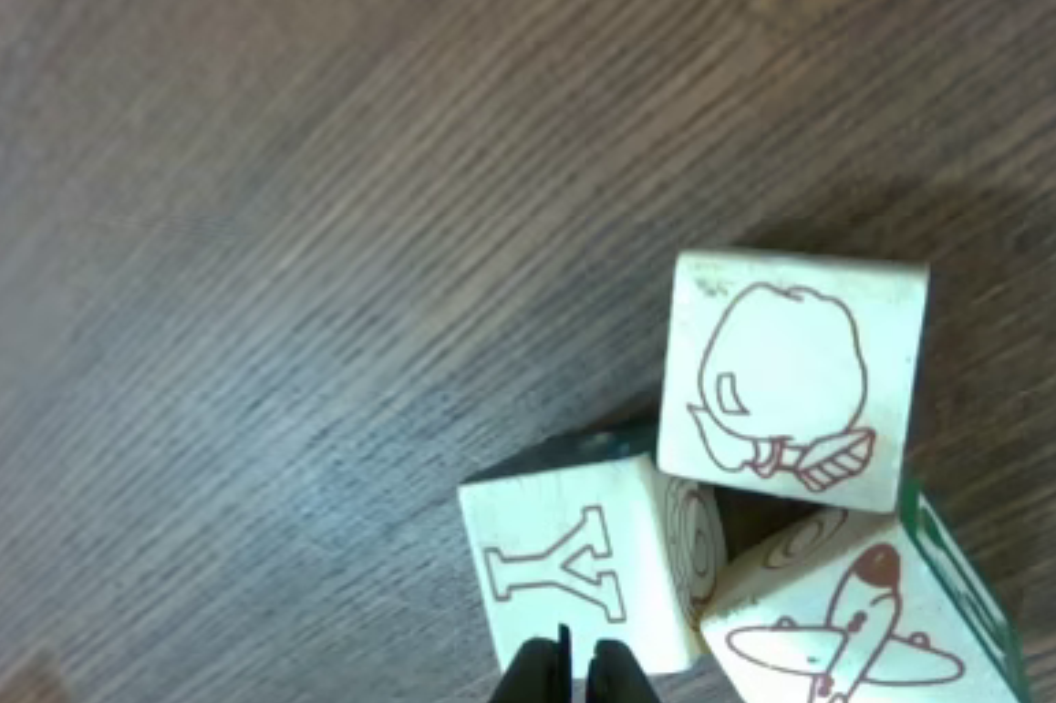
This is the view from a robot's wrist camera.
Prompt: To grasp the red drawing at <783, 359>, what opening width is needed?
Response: ~2.0 cm

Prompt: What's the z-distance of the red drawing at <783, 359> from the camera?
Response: ~10.8 cm

